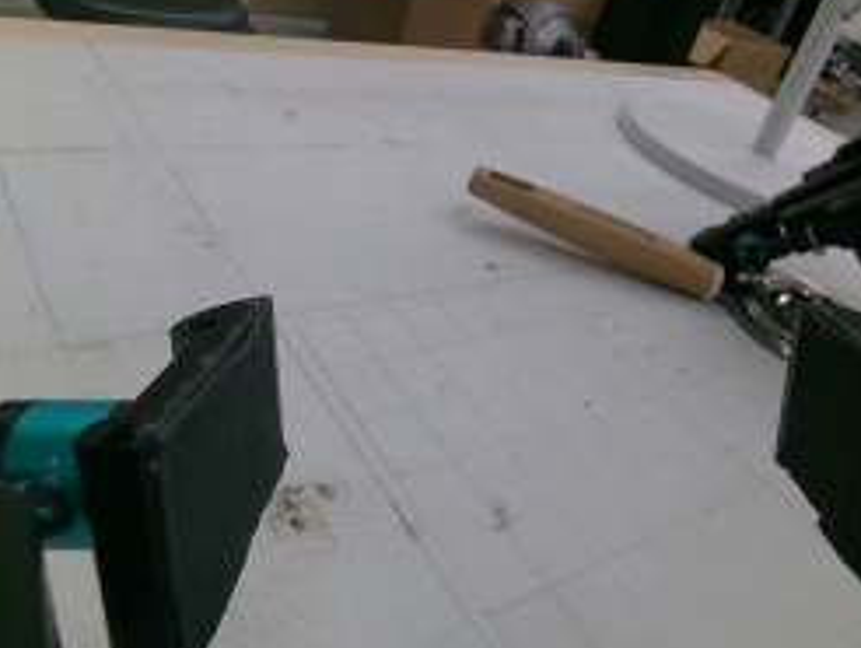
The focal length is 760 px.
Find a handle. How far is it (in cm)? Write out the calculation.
Location: (621, 243)
Endpoints: (471, 179), (718, 287)
Apparent size = √((718 − 471)² + (287 − 179)²) = 270 px
Actual size ≈ 12.3 cm
Depth = focal length × actual size / apparent size = 760 × 12.3 / 270 = 34.6 cm
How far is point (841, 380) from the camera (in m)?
0.09
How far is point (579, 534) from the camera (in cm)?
21.6
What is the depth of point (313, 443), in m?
0.22
